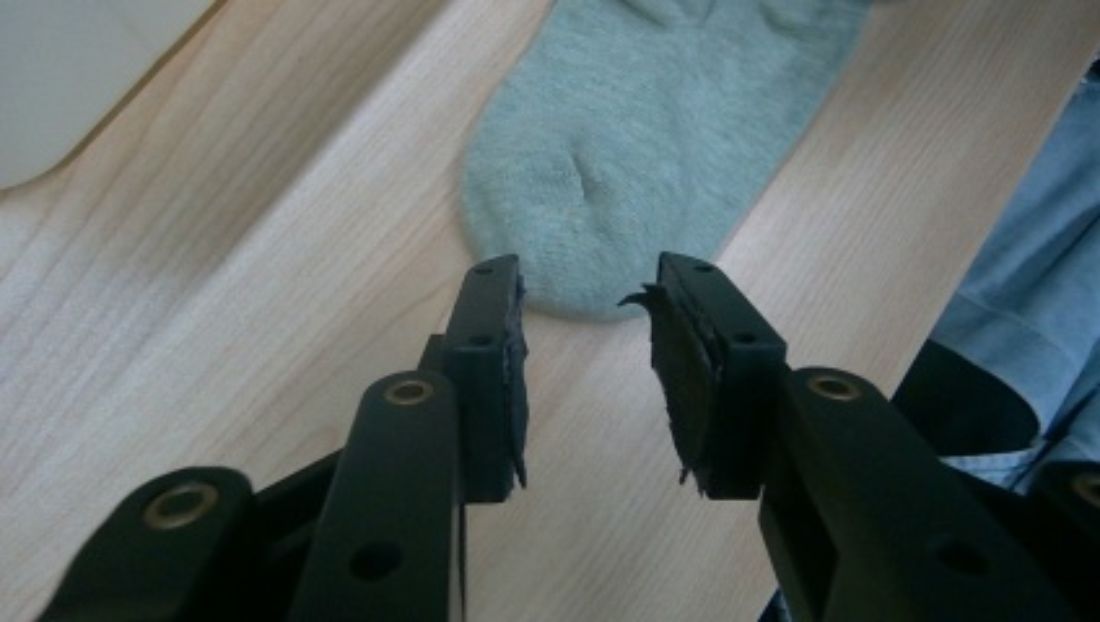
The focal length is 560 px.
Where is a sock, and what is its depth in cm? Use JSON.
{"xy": [657, 97], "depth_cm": 14.8}
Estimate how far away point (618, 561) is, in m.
0.152
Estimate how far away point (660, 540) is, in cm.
15.5
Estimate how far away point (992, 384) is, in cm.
21.9
